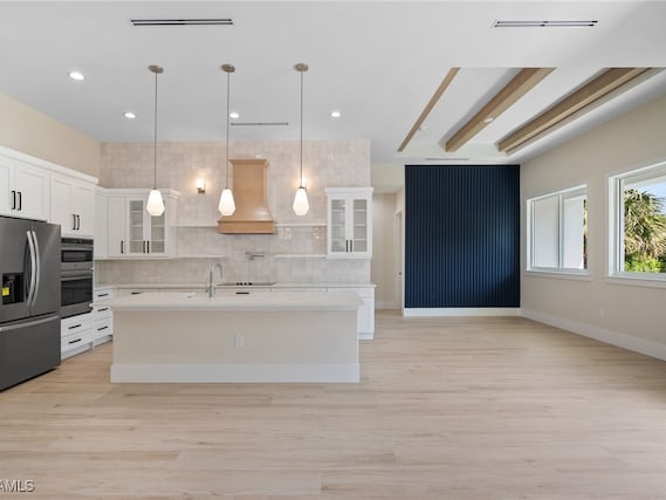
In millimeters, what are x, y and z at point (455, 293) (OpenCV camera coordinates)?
(2352, 831, 7751)

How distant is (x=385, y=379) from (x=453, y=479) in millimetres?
1661

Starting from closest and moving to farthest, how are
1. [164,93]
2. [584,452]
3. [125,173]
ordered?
[584,452], [164,93], [125,173]

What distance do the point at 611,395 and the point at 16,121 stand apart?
6586mm

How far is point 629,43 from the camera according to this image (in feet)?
11.0

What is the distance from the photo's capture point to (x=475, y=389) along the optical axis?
358 cm

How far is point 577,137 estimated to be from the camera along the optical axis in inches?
238

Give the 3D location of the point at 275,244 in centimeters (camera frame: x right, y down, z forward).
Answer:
(-88, -9, 617)

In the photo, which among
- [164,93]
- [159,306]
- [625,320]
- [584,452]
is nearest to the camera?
[584,452]

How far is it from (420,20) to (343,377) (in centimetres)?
304

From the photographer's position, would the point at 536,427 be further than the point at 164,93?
No

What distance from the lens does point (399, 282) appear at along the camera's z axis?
28.0 ft

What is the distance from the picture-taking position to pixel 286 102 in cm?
462

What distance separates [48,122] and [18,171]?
158cm

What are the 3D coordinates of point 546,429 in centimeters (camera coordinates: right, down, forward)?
(146, 122, 277)

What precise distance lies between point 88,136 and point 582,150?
23.6ft

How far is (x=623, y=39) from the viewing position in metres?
3.30

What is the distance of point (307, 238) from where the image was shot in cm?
620

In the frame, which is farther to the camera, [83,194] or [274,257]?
[274,257]

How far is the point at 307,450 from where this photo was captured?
97.0 inches

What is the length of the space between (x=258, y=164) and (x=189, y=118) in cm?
109

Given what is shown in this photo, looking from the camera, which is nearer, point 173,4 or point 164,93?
point 173,4

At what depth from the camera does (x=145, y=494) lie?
6.60ft
